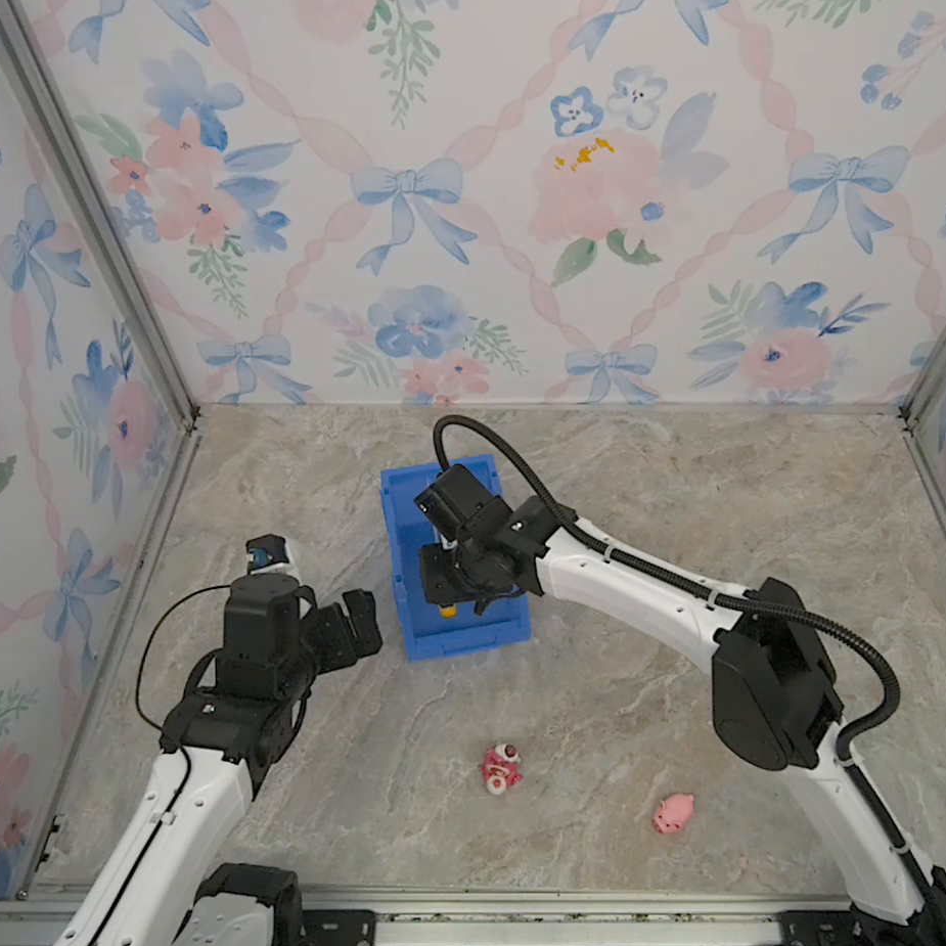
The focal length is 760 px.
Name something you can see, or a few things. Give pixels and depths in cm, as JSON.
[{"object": "red white small toy", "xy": [500, 769], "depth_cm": 82.9}, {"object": "pink pig toy", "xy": [673, 813], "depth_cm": 82.3}]
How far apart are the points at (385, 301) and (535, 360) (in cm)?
24.7
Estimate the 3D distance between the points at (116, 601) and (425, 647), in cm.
47.4
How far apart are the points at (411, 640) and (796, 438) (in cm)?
68.3
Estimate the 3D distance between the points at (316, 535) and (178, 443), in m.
0.34
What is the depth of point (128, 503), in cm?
110.2
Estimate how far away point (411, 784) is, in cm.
86.2
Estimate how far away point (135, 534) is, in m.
1.14
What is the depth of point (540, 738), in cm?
89.6
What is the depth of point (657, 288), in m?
1.09
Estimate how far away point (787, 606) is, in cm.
58.1
